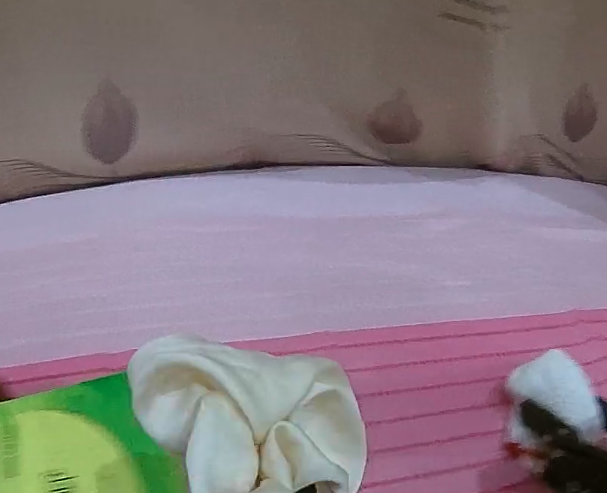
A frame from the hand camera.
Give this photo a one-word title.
Fabrics

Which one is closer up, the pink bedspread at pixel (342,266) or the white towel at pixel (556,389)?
In this photo, of the pink bedspread at pixel (342,266) and the white towel at pixel (556,389), the one closer to the camera is the white towel.

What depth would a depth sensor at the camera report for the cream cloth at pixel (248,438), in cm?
Along the camera's viewing axis, the cream cloth at pixel (248,438) is 10.0 centimetres out.

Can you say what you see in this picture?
A crumpled cream cloth, a green and yellow item and a white object with dark parts sit on a pink surface, with brownish patterned material behind.

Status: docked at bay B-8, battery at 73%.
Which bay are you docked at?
I'm docked at bay B-8.

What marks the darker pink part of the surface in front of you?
It has thin, darker lines running across it.

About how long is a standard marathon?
About 42 kilometres

